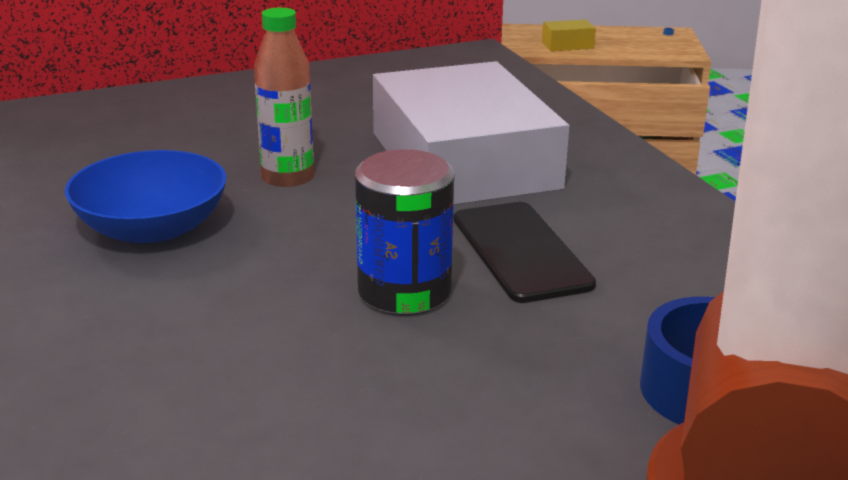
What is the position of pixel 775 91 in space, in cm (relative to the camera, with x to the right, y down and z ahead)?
(15.8, -6.7, 47.8)

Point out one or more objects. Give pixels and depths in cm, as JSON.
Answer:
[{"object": "box", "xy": [474, 128], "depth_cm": 97.1}, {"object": "can", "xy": [404, 231], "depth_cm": 77.9}]

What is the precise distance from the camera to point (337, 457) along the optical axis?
674 millimetres

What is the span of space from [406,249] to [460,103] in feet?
0.92

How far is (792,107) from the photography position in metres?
0.47

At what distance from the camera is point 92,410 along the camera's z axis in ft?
2.34

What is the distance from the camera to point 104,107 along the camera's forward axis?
1182mm

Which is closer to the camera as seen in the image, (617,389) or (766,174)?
(766,174)

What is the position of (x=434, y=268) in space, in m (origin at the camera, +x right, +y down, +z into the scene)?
(0.008, 0.021, 0.803)

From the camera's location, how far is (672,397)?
70.2cm

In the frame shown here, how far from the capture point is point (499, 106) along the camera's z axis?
3.342 ft

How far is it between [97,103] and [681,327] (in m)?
0.73

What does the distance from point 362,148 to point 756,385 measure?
639 millimetres

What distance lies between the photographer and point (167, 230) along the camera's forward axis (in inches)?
34.70

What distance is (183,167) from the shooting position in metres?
0.98

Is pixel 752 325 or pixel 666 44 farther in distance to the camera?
pixel 666 44

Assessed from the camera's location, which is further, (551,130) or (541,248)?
(551,130)

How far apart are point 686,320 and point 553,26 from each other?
136.2 cm
